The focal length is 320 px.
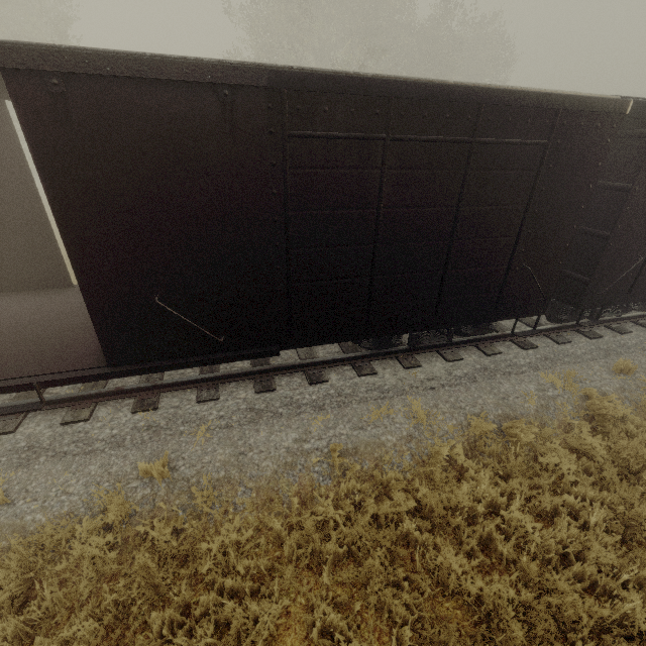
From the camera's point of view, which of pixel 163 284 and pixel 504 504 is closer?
pixel 163 284

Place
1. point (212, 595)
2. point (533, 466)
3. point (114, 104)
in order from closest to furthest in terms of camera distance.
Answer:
point (114, 104), point (212, 595), point (533, 466)

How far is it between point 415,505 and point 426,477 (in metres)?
0.78

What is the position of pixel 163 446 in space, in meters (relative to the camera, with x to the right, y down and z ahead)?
(-2.54, 1.96, 5.12)

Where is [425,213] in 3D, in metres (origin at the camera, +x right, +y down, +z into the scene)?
(1.54, -1.64, 4.85)

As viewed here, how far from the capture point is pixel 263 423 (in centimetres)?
560

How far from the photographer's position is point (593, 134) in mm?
5012

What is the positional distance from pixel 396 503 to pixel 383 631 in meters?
1.41

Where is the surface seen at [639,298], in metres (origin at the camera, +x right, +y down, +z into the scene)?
(7.17, -0.56, 7.32)

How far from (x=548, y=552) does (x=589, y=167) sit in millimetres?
5835

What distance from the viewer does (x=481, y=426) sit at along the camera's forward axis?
5.56m

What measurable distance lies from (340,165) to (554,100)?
3221 millimetres

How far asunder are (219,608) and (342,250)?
475 cm

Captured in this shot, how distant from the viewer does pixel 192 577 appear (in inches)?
159

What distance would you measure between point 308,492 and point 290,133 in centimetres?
487

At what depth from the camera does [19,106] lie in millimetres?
3098

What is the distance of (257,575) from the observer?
4078mm

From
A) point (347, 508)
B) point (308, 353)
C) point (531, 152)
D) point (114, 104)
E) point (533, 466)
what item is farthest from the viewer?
point (308, 353)

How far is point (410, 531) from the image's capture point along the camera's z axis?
4.33 metres

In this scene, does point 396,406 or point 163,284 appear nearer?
point 163,284

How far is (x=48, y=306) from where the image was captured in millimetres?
6191

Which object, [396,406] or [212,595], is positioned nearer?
[212,595]

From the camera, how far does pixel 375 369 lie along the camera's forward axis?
6.78m
